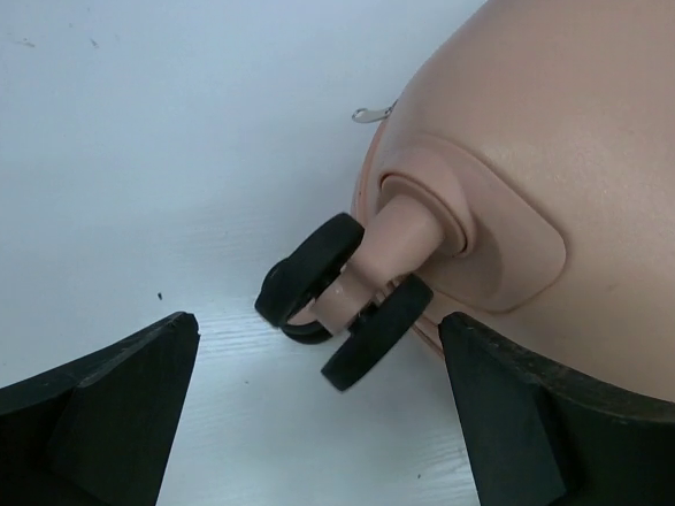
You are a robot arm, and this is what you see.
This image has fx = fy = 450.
If I drew a straight line from the shell near (564, 136) to point (110, 85), how long would it be? Give it in mm. 358
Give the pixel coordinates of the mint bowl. Can't see any mint bowl.
Check which of point (350, 41) and point (531, 327) is farther from the camera. point (350, 41)
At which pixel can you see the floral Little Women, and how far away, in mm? Floral Little Women not found.
Guess how far point (629, 214) is from the lens. Give it in mm. 142
Can you see a black-and-pink caster wheel? Return a boolean. True
